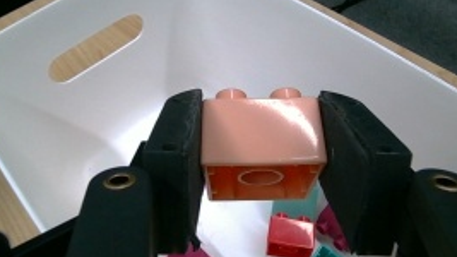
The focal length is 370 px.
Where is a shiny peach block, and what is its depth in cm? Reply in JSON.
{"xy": [262, 139], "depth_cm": 9.9}
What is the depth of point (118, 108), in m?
0.334
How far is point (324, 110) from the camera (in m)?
0.102
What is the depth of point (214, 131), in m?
0.100
